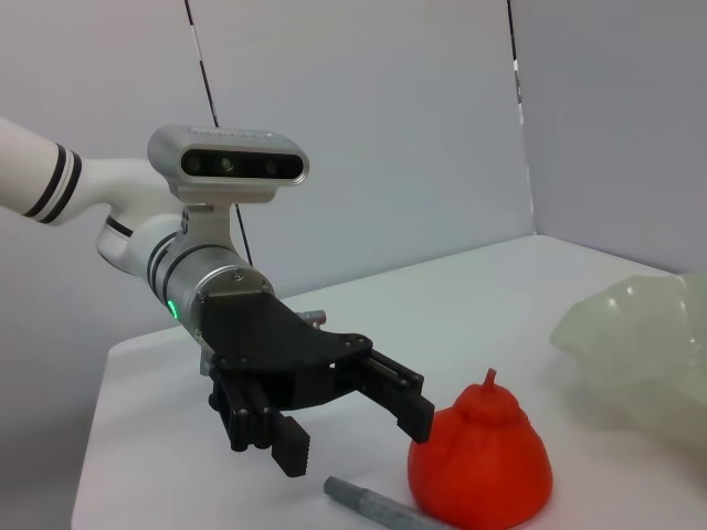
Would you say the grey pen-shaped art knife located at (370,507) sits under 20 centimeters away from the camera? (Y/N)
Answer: N
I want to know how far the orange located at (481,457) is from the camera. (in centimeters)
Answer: 37.0
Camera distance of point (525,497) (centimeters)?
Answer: 36.9
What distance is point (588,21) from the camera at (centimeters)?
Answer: 72.1
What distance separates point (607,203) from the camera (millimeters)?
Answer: 783
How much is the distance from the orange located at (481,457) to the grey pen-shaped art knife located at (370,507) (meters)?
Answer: 0.080
